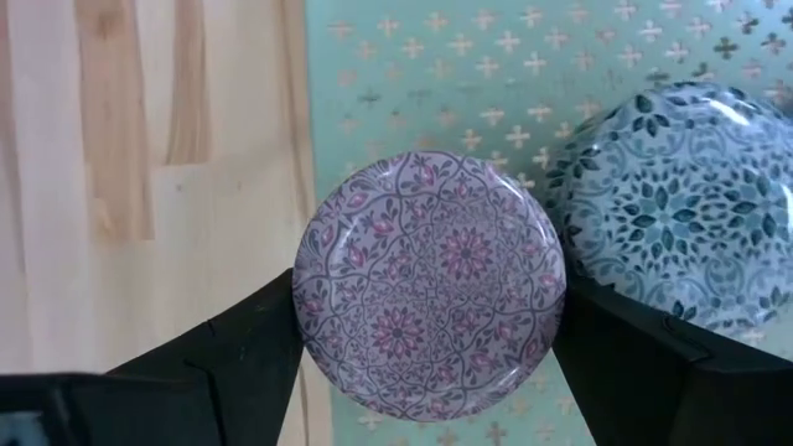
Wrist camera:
(1) How long would a straight line from the blue patterned candle at (675, 203) to the round lilac candle at (431, 285) be, in m? Just the number.
Solution: 0.057
(2) 0.1 metres wide hole, the round lilac candle at (431, 285) pass or not
Reply YES or NO.
Solution: YES
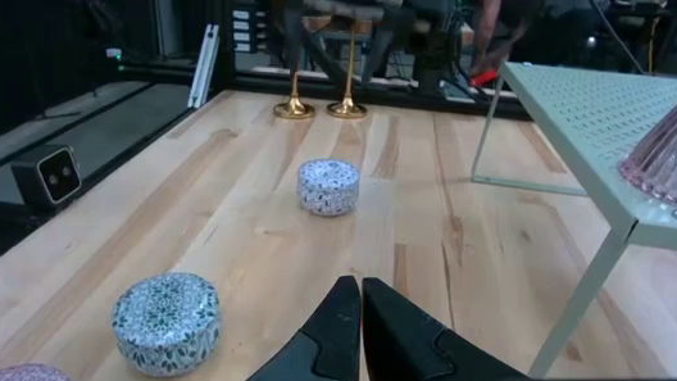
(3) 0.09 metres wide hole, the teal tin at (167, 322) pass or not
Reply YES or NO.
Solution: YES
